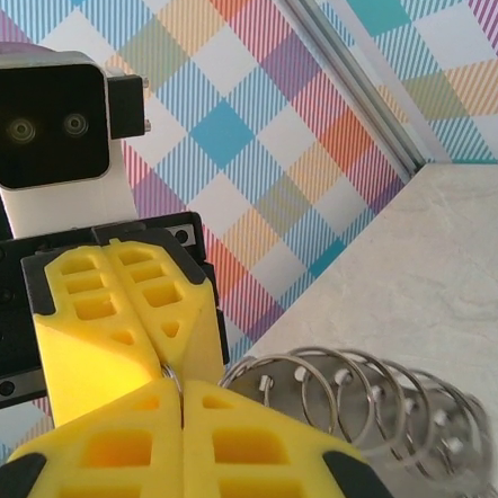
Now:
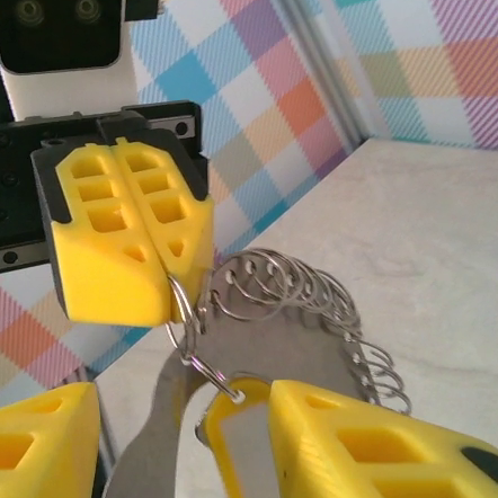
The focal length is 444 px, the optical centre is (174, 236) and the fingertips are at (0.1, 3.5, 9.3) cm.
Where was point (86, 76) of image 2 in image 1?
[80, 187]
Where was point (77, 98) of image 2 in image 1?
[73, 211]
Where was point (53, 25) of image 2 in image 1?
[44, 141]
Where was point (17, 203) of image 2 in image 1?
[13, 322]
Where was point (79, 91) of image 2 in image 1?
[75, 204]
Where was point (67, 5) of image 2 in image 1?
[56, 121]
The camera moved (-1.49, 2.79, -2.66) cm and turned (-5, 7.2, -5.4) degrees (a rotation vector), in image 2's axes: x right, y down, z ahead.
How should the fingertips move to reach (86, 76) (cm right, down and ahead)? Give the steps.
Same point in image 1: (80, 187)
Lens distortion: small
Corrected for the turn = (80, 187) rotated by (5, -7.2, 5.4) degrees = (25, 133)
Parallax in x = 25 − 86 = -61 px
Pixels from centre = 25 − 174 = -149 px
Depth = (focal length × move right − pixels from centre × move ahead) / parallax = (444 × (-1.49) − (-149) × (-2.66)) / (-61) = (-661.56 − 396.34) / (-61) = -1057.9 / (-61) = 17.3 cm
Right of the camera = (x − centre x) × depth / focal length = (86 − 174) × 17.3 / 444 = -3.4 cm
Down from the camera = (y − centre y) × depth / focal length = (76 − 236) × 17.3 / 444 = -6.2 cm
From the fingertips = (right, down, depth) − fingertips = (-3.4, -6.2, 17.3) − (0.1, 3.5, 9.3) = (-3.5, -9.7, 8.0) cm
Would closing now pinch that exact spot? no
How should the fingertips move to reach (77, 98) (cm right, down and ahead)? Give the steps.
Same point in image 1: (73, 211)
Lens distortion: small
Corrected for the turn = (73, 211) rotated by (5, -7.2, 5.4) degrees = (16, 158)
Parallax in x = 16 − 77 = -61 px
Pixels from centre = 16 − 174 = -158 px
Depth = (focal length × move right − pixels from centre × move ahead) / parallax = (444 × (-1.49) − (-158) × (-2.66)) / (-61) = (-661.56 − 420.28) / (-61) = -1081.84 / (-61) = 17.7 cm
Right of the camera = (x − centre x) × depth / focal length = (77 − 174) × 17.7 / 444 = -3.9 cm
Down from the camera = (y − centre y) × depth / focal length = (98 − 236) × 17.7 / 444 = -5.5 cm
From the fingertips = (right, down, depth) − fingertips = (-3.9, -5.5, 17.7) − (0.1, 3.5, 9.3) = (-4.0, -9.0, 8.4) cm
Would closing now pinch that exact spot? no
